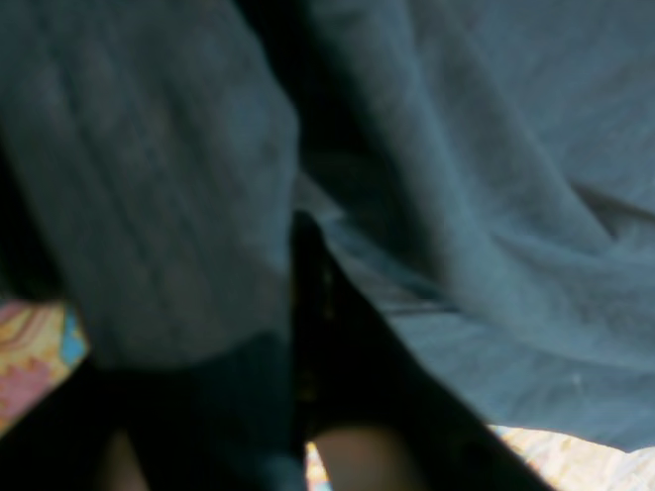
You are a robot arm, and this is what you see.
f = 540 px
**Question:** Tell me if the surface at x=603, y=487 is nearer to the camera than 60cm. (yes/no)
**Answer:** Yes

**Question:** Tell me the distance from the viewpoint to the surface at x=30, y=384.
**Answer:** 11.1cm

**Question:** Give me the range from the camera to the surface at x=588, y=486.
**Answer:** 34.7cm

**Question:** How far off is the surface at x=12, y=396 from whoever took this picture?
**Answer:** 11.0cm

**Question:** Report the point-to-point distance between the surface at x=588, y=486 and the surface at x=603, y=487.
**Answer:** 2.8cm

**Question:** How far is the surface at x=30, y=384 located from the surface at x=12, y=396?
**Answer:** 0.4cm

